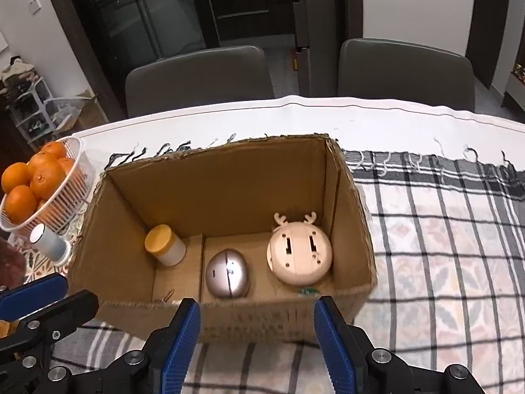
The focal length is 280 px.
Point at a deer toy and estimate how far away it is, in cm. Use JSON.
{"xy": [300, 256], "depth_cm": 28.3}
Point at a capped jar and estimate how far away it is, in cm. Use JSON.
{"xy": [165, 245], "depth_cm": 31.2}
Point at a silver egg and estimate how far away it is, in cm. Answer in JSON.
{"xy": [227, 274], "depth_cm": 30.0}
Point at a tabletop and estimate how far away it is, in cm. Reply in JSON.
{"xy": [422, 122], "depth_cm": 45.1}
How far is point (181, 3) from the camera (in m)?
1.008
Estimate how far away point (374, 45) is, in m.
0.477
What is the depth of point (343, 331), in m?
0.086
